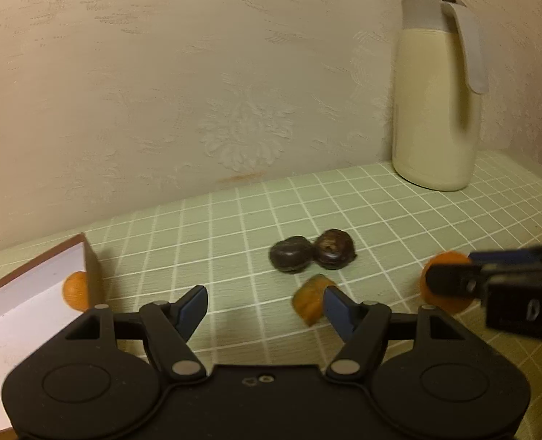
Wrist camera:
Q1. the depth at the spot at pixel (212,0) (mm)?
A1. 256

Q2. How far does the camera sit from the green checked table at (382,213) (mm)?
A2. 291

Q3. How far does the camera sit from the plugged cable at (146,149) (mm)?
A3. plugged cable not visible

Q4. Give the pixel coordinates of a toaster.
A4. no toaster in this image

